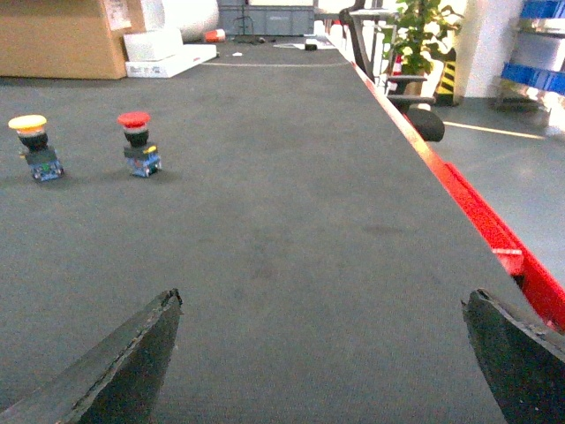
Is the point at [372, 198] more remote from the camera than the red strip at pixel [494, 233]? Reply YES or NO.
YES
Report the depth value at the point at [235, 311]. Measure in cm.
28.4 centimeters
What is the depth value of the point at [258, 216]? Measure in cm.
40.4 centimeters
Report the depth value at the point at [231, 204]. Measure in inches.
16.9 inches
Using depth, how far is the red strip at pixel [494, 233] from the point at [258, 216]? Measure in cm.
26.1 centimeters
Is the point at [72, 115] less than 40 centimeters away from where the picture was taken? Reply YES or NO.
NO
